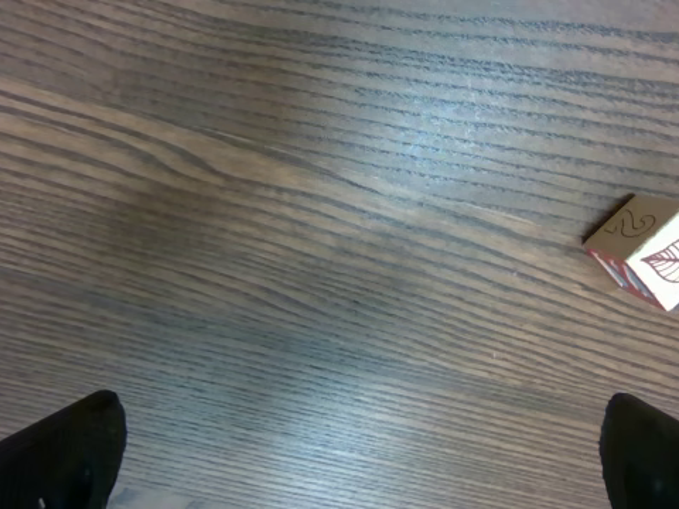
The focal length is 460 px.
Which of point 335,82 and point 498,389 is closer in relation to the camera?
point 335,82

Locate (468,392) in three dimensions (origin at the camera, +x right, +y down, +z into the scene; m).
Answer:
(0.059, 0.062, 0.205)

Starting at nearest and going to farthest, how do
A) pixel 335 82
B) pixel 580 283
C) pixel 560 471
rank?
1. pixel 335 82
2. pixel 580 283
3. pixel 560 471

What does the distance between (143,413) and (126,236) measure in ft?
0.256

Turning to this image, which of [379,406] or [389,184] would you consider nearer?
[389,184]

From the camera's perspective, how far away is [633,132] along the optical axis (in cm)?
18.1

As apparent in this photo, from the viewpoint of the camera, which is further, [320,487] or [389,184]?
[320,487]

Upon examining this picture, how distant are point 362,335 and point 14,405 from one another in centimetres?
15.1

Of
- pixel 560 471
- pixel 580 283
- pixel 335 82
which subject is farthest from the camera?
pixel 560 471

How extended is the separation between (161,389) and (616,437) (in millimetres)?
173

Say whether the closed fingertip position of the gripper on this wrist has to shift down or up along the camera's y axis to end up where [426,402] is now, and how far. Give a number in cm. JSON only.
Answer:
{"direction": "down", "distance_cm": 3.3}

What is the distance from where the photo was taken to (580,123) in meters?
0.179

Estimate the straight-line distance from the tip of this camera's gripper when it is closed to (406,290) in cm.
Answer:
10.3

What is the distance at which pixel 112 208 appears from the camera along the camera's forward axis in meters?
0.182

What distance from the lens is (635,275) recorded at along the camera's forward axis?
0.530 ft

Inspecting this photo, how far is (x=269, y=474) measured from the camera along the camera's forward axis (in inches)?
8.29

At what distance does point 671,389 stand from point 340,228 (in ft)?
0.574

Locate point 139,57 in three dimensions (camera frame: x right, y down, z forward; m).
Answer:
(-0.073, -0.072, 0.170)

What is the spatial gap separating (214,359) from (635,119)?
0.657ft

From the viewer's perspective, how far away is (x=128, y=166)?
178mm

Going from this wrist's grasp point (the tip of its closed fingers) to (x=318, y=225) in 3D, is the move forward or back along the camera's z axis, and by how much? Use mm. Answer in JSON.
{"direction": "forward", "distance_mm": 90}

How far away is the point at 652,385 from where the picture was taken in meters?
0.208

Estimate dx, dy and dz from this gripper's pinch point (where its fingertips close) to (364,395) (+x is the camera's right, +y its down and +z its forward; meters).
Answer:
(0.008, 0.028, 0.108)

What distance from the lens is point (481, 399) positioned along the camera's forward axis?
0.206m

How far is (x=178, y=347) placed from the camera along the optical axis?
0.640ft

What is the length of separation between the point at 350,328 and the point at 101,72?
13.7 centimetres

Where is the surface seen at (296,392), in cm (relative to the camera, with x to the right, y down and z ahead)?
(-1.9, 6.0, 20.2)
